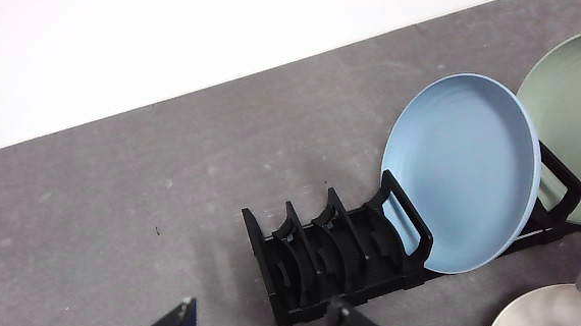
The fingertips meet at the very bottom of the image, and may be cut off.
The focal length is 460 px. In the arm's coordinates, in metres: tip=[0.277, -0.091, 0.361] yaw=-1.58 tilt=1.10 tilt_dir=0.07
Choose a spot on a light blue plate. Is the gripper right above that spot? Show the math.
Light blue plate: pixel (463, 169)
Where the gripper would land: below the picture
Offset right in the picture ≈ 0.175 m
Offset up in the picture ≈ 0.295 m
Picture right, in the arm's axes = (cos(yaw), sin(yaw)) = (cos(-1.58), sin(-1.58)) = (-0.009, -1.000)
Picture up, in the arm's axes = (-sin(yaw), cos(yaw)) = (1.000, -0.009)
Move = offset right × picture right + offset up × picture up = 0.175 × (-0.009, -1.000) + 0.295 × (1.000, -0.009) = (0.293, -0.178) m
Goal = tip + move = (0.277, -0.091) + (0.293, -0.178) = (0.570, -0.269) m
Distance to move = √(0.293² + (-0.178)²) = 0.343 m
Lined up (within 0.02 m)? 0.343 ≥ 0.02, so no
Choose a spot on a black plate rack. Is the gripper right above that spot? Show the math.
Black plate rack: pixel (336, 260)
Where the gripper would land: below the picture
Offset right in the picture ≈ 0.038 m
Offset up in the picture ≈ 0.252 m
Picture right, in the arm's axes = (cos(yaw), sin(yaw)) = (cos(-1.58), sin(-1.58)) = (-0.009, -1.000)
Picture up, in the arm's axes = (-sin(yaw), cos(yaw)) = (1.000, -0.009)
Move = offset right × picture right + offset up × picture up = 0.038 × (-0.009, -1.000) + 0.252 × (1.000, -0.009) = (0.252, -0.040) m
Goal = tip + move = (0.277, -0.091) + (0.252, -0.040) = (0.529, -0.131) m
Distance to move = √(0.252² + (-0.040)²) = 0.255 m
Lined up (within 0.02 m)? 0.255 ≥ 0.02, so no
